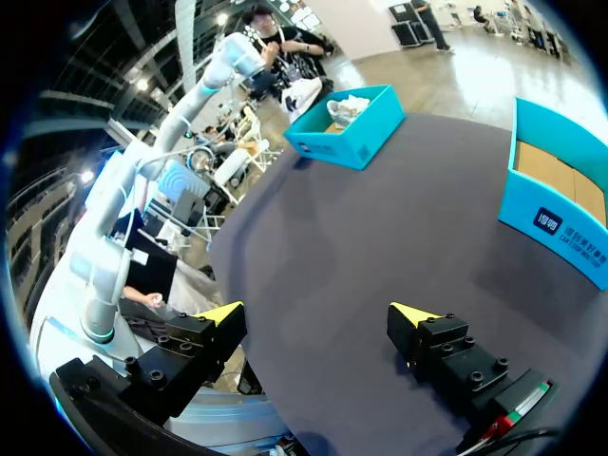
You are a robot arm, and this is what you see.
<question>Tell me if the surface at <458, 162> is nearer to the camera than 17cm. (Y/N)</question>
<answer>N</answer>
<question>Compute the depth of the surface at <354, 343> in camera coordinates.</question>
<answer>The depth is 34.8cm.</answer>
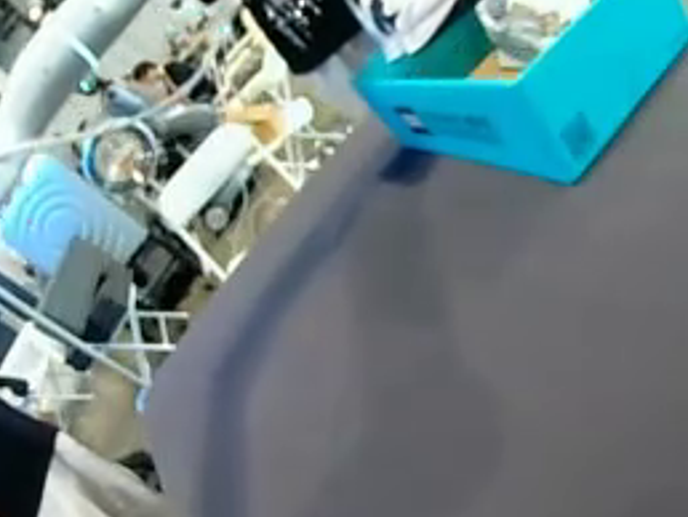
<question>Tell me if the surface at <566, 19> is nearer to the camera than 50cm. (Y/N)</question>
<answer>N</answer>
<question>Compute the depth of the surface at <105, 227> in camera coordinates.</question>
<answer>The depth is 324.9cm.</answer>
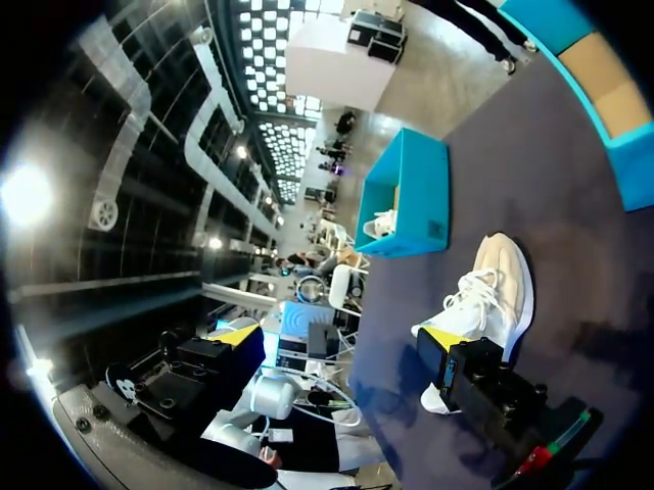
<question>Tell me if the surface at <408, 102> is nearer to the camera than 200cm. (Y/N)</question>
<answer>N</answer>
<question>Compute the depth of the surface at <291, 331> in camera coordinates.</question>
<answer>The depth is 323.0cm.</answer>
